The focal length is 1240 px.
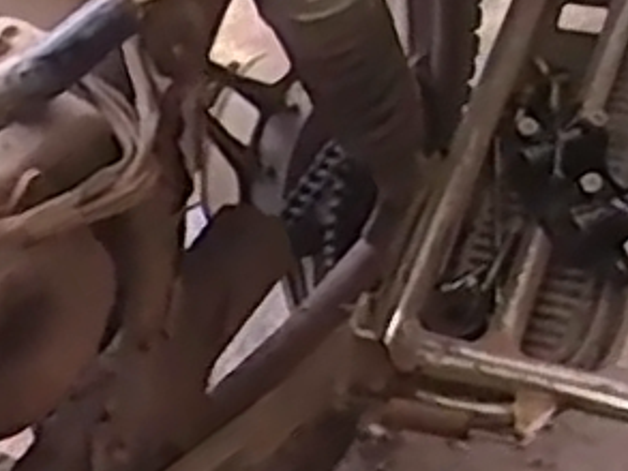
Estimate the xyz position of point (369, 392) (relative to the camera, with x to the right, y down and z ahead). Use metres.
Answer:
(0.031, 0.087, 0.688)

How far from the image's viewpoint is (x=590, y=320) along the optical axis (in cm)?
69.7

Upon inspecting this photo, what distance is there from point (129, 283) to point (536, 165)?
24.5cm

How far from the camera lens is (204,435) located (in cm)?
74.3

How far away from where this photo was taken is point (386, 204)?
84.4cm

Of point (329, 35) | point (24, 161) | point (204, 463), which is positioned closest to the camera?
point (24, 161)

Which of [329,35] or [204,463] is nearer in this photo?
[329,35]

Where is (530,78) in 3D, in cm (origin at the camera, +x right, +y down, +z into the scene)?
(13.6, -9.9, 78.2)

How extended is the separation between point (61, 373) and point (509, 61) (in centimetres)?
36.3

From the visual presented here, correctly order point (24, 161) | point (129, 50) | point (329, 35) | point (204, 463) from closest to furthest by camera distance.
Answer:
1. point (24, 161)
2. point (129, 50)
3. point (329, 35)
4. point (204, 463)

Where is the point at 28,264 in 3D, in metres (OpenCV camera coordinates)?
(-0.115, 0.012, 0.520)

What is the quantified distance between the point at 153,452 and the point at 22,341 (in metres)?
0.18

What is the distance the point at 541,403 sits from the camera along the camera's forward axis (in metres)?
0.66

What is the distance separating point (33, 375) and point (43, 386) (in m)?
0.01

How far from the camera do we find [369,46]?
68.8 centimetres

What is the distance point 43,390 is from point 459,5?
2.199 feet

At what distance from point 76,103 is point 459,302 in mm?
250

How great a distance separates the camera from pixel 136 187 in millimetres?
552

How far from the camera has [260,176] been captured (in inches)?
36.50

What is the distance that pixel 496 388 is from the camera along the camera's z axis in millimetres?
669

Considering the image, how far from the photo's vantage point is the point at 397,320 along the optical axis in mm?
704

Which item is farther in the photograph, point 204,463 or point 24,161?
point 204,463

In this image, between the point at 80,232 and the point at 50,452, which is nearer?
the point at 80,232
